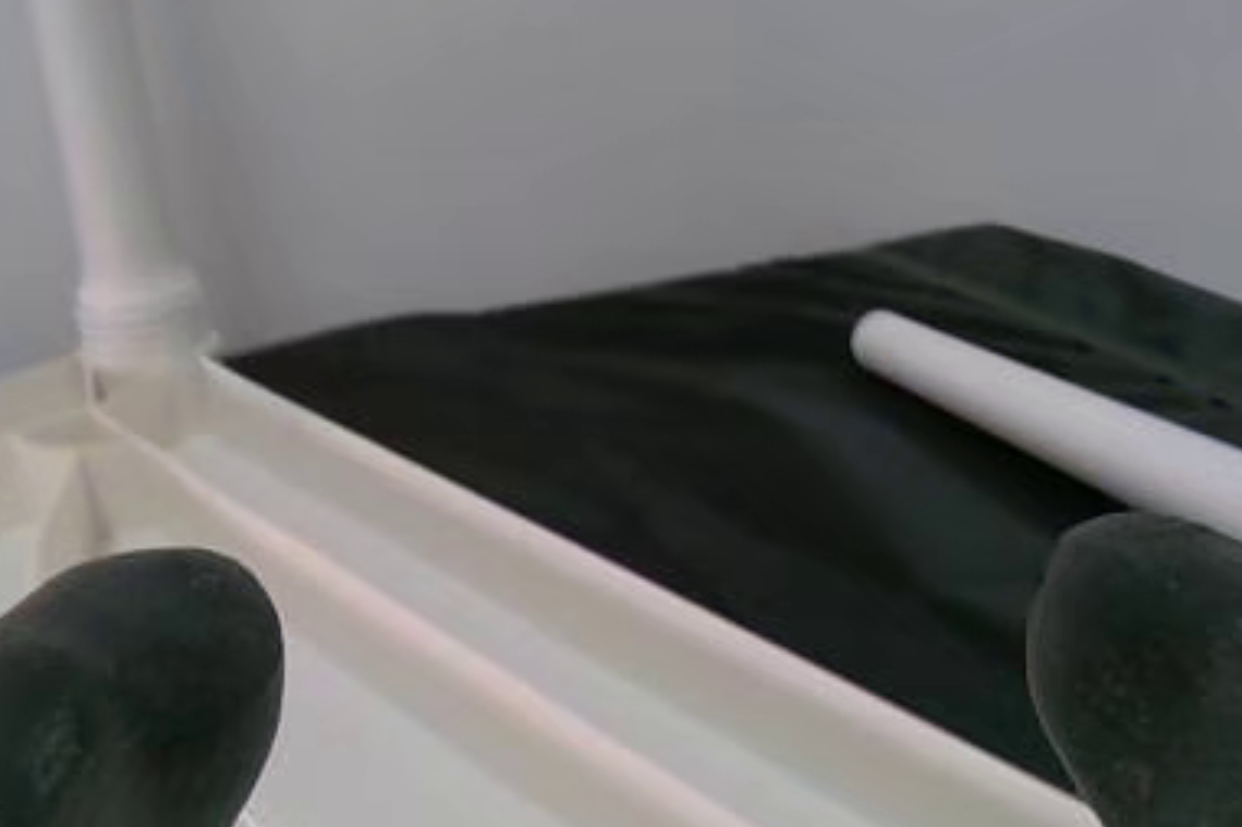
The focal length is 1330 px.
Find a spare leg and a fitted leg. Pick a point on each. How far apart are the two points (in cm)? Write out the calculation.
Spare leg: pixel (1119, 446), depth ≈ 44.2 cm
Fitted leg: pixel (86, 31), depth ≈ 47.2 cm
Gap across the image ≈ 38.6 cm
Depth gap = 47.2 − 44.2 = 3.0 cm
Straight-line distance = √(gap across the image² + depth gap²) = √(38.6² + 3.0²) = 38.7 cm
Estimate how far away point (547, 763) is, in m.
0.313
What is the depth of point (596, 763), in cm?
30.5
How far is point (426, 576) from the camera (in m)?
0.386
